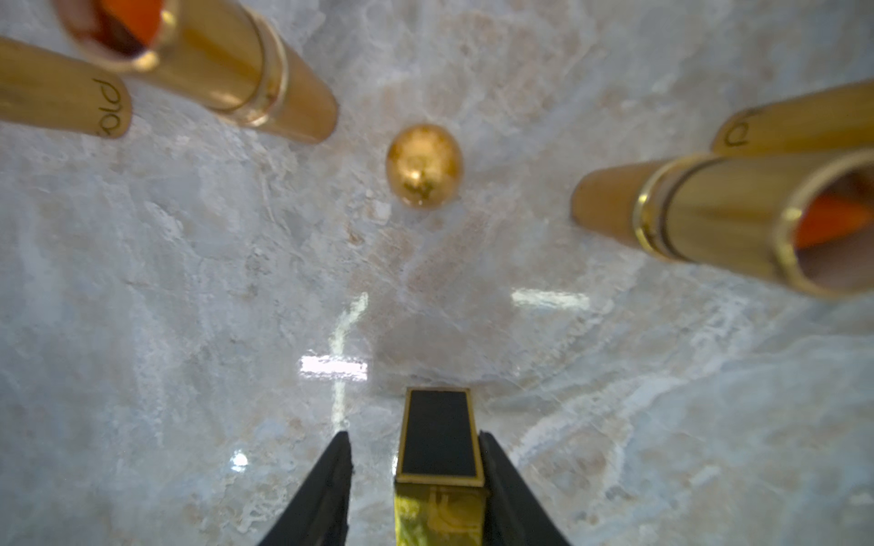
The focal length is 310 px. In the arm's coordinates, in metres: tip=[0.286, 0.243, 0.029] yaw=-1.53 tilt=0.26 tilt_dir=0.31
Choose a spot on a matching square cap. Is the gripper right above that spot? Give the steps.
Matching square cap: pixel (439, 435)
Going straight down, the gripper lands at: (420, 447)
Error right in the picture ~ 0.006 m
Error up in the picture ~ 0.008 m
Picture right, in the arm's axes = (cos(yaw), sin(yaw)) = (cos(-1.53), sin(-1.53)) = (0.041, -0.999)
Picture up, in the arm's axes = (-sin(yaw), cos(yaw)) = (0.999, 0.041)
Move = error right * picture right + error up * picture up = 0.006 * (0.041, -0.999) + 0.008 * (0.999, 0.041) = (0.008, -0.006) m
Goal = tip + move = (0.286, 0.243) + (0.008, -0.006) = (0.294, 0.237) m
Distance to move = sqrt(0.008**2 + (-0.006)**2) = 0.010 m
Lined up (within 0.02 m)? 0.010 < 0.02, so yes
